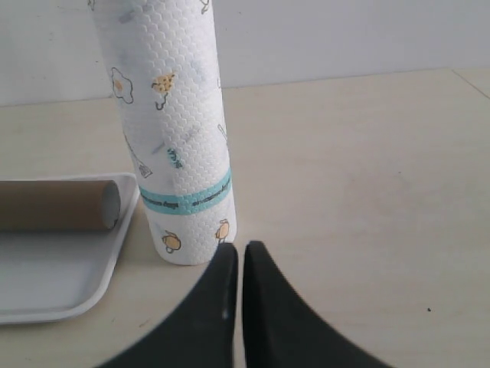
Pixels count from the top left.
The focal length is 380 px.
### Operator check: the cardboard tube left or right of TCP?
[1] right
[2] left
2

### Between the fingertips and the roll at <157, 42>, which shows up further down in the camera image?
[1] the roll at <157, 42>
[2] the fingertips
2

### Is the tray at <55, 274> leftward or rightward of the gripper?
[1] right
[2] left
2

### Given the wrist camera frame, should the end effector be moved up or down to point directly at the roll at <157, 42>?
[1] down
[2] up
2

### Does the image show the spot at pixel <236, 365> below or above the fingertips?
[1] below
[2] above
1

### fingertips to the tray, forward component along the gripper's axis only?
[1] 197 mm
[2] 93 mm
1

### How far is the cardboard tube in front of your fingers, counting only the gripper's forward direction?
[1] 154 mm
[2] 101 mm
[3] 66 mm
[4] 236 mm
4

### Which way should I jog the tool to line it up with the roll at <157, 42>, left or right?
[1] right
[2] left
2

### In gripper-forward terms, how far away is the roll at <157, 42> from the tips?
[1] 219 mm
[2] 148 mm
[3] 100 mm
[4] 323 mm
2

